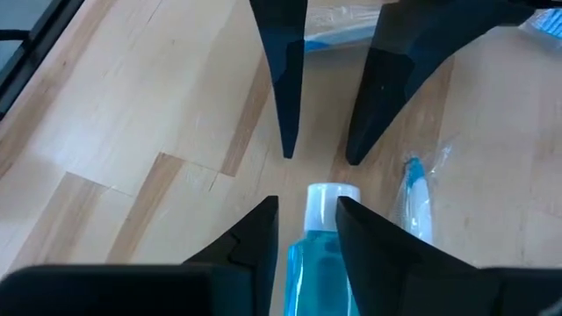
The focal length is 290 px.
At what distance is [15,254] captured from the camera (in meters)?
0.137

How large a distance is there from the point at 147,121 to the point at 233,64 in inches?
2.24

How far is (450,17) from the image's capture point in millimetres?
88

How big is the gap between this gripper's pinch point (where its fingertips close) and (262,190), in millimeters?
36

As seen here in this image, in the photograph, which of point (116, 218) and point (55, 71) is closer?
point (116, 218)

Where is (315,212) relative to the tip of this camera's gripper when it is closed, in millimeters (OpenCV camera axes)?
(3, 3, 4)

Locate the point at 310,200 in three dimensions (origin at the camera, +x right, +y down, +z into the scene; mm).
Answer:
(12, 17, 118)

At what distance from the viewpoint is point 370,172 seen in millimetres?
138

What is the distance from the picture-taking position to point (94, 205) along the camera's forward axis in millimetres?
142

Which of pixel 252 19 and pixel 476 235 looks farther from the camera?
pixel 252 19

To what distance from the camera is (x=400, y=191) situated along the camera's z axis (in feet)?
0.437

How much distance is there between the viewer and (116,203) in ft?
0.465

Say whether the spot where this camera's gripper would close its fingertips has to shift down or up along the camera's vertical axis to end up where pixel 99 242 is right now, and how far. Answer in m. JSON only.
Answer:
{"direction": "down", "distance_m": 0.022}

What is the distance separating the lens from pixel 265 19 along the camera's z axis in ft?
0.306

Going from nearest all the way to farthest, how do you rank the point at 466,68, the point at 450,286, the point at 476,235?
the point at 450,286 → the point at 476,235 → the point at 466,68

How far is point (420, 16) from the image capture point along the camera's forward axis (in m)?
0.098

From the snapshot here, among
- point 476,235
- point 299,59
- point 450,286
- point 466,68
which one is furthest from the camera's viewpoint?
point 466,68

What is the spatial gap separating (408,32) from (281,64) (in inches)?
1.87

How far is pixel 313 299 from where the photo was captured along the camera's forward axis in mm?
103

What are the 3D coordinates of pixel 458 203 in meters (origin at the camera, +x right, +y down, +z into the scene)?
(0.082, 0.020, 0.130)

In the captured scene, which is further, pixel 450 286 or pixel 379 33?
pixel 379 33

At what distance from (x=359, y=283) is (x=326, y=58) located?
120mm

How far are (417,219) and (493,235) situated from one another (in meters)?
0.035

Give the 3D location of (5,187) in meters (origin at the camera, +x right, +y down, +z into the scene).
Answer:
(-0.145, 0.015, 0.149)

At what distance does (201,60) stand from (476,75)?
151 millimetres

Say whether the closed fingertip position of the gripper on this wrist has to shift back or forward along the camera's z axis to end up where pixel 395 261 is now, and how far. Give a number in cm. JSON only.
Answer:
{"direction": "back", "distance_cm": 4.8}

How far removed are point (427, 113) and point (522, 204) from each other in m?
0.059
